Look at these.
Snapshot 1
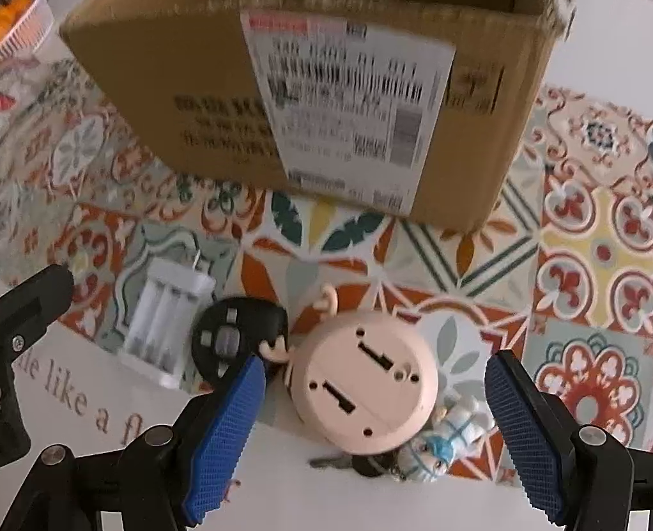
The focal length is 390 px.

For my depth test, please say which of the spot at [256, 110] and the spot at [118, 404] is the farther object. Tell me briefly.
The farther one is the spot at [118, 404].
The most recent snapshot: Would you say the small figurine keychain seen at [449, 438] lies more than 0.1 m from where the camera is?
Yes
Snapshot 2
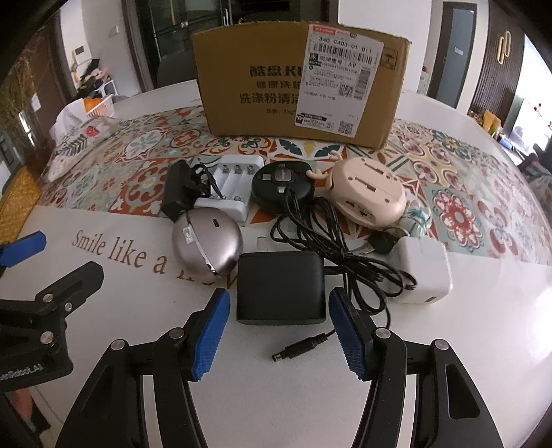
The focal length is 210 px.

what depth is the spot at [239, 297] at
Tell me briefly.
It's roughly 0.119 m from the lens.
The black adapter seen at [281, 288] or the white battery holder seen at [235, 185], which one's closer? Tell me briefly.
The black adapter sits closer.
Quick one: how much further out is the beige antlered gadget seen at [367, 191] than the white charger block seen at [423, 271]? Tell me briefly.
by 0.031 m
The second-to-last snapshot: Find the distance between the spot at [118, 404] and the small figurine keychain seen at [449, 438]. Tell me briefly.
They're about 0.210 m apart.
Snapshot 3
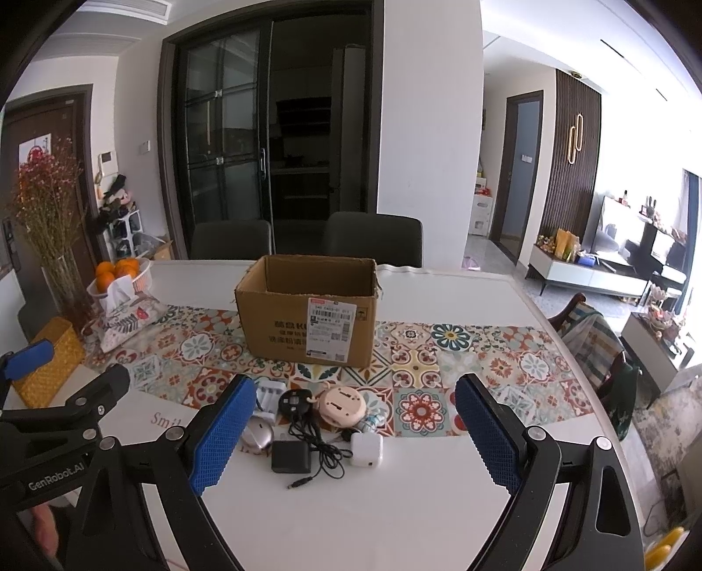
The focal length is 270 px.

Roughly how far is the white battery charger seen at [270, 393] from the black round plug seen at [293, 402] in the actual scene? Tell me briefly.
Around 0.060 m, point to point.
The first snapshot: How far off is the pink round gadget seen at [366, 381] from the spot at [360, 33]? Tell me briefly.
0.143 m
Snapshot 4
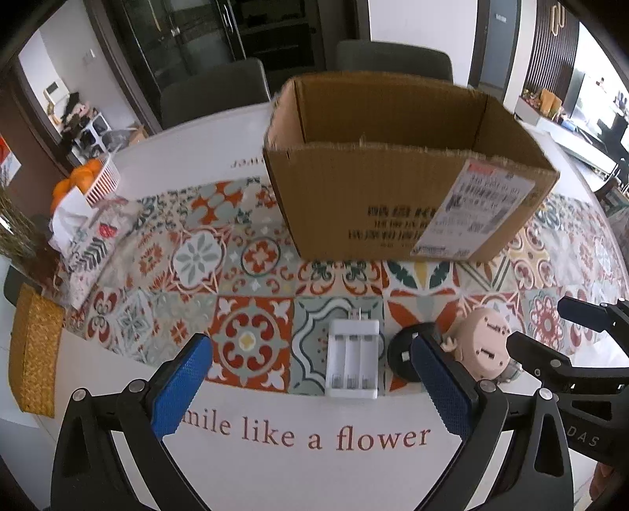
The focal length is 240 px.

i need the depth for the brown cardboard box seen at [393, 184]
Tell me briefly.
I'd estimate 0.151 m.
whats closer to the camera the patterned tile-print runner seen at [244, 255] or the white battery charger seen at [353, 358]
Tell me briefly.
Should be the white battery charger.
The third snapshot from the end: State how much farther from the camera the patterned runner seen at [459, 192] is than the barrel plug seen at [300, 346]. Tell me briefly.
About 0.082 m.
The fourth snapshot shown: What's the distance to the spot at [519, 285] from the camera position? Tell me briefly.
0.219 m.
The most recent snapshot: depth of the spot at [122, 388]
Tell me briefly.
Close to 0.221 m.
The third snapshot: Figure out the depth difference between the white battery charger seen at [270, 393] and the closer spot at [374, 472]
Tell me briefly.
0.103 m more distance.
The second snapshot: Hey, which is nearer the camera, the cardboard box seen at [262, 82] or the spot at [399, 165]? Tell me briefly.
Closer: the cardboard box seen at [262, 82]
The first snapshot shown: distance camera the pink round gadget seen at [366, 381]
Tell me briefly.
0.175 m or so.
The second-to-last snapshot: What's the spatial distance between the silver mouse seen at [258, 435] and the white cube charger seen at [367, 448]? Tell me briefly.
Estimated: 0.153 m.
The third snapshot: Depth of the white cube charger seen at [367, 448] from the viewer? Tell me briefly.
Close to 0.324 m.
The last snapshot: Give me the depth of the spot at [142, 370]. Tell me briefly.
It's about 0.232 m away.
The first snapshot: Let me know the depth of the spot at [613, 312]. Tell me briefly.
About 0.191 m.
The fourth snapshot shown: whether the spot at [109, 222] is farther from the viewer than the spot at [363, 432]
Yes
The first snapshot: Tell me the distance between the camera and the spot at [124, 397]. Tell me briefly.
Close to 0.231 m.
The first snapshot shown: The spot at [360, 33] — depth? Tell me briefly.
The spot at [360, 33] sits about 0.110 m away.
